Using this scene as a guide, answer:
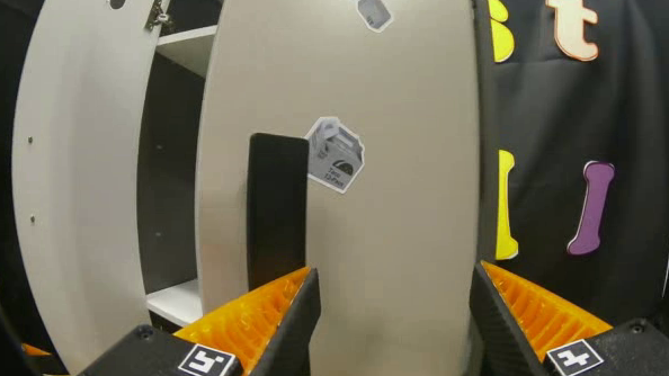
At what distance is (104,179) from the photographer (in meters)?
0.478

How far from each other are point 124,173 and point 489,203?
1.765ft

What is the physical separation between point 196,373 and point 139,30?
59.8 centimetres

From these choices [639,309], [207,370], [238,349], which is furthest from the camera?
[639,309]

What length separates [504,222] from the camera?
2.635 feet

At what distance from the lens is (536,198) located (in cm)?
79.4

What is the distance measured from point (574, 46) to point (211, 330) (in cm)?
115.3

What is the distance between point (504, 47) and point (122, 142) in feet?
3.202

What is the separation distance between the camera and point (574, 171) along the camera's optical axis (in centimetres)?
78.5

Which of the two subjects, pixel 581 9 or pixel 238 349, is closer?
pixel 238 349

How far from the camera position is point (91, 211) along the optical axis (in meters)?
0.455

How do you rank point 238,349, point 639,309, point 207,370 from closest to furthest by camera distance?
point 207,370, point 238,349, point 639,309

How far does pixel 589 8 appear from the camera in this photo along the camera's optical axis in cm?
81.6

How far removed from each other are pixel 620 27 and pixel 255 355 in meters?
1.366

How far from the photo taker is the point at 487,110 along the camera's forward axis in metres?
0.319

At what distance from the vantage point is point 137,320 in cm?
54.2

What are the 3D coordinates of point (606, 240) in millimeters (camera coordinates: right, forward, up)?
(752, 788, -206)

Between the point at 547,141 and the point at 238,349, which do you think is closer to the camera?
the point at 238,349

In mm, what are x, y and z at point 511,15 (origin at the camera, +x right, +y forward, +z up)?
(534, 866, 588)

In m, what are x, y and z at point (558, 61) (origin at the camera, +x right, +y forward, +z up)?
(0.636, 0.812, 0.395)

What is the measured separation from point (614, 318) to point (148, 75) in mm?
1384

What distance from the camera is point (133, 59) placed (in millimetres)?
485

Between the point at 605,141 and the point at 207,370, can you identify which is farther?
the point at 605,141
